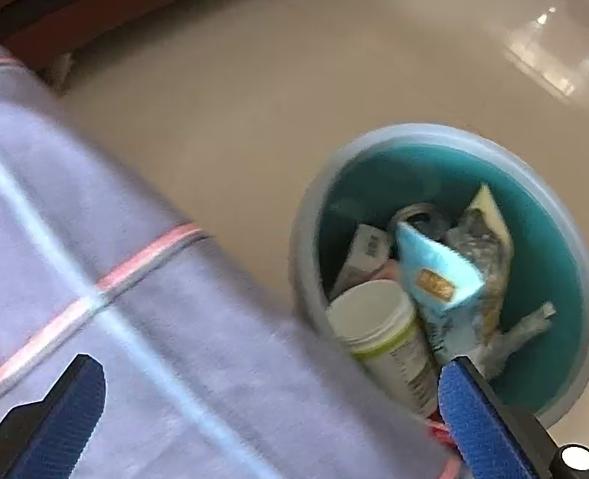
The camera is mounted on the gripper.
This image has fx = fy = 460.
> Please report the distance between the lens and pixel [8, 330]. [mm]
147 millimeters
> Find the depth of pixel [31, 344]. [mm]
146 millimeters
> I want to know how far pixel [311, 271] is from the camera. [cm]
25.7 centimeters
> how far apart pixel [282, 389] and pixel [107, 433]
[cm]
6.5 centimeters
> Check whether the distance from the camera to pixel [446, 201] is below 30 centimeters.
no
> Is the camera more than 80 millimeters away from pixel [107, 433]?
yes
